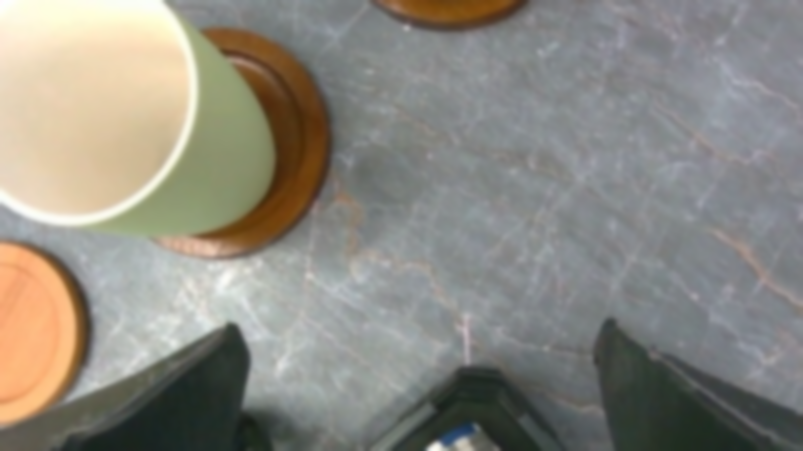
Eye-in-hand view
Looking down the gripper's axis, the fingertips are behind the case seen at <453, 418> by 2.3 cm.
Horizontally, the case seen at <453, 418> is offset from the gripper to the right.
